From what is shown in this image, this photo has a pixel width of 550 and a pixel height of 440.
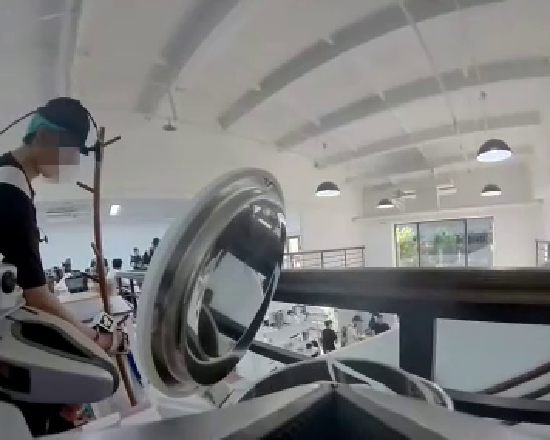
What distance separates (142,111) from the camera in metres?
3.804

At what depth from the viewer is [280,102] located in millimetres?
4126

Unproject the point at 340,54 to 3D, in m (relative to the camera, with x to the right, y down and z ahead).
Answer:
(0.750, -2.279, 2.856)

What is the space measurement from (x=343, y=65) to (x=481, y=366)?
405.7 cm

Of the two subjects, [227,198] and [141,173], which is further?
[141,173]

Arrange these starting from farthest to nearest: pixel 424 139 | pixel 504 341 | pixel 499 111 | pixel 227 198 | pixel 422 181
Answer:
pixel 422 181 > pixel 424 139 > pixel 499 111 > pixel 504 341 > pixel 227 198

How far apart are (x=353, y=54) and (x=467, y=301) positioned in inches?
149.01

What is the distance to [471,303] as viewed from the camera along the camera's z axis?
0.766 feet

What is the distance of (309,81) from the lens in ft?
11.779

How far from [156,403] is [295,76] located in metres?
3.969

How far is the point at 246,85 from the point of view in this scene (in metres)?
3.786

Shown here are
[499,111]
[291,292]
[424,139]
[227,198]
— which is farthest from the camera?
[424,139]

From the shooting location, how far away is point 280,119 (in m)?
4.596

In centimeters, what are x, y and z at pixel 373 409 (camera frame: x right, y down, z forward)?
(3.3, 6.9, 6.1)

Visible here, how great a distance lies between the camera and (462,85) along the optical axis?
277.9 cm

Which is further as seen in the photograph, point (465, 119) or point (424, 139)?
point (424, 139)

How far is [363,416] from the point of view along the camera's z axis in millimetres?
62

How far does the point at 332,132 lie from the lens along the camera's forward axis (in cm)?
477.8

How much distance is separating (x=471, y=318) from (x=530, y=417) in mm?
210

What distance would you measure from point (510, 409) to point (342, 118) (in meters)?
4.833

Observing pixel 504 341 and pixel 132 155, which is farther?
pixel 132 155

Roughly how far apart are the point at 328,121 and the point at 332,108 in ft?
1.106

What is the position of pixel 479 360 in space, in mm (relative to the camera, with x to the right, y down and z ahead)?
(1418, 961, 1021)
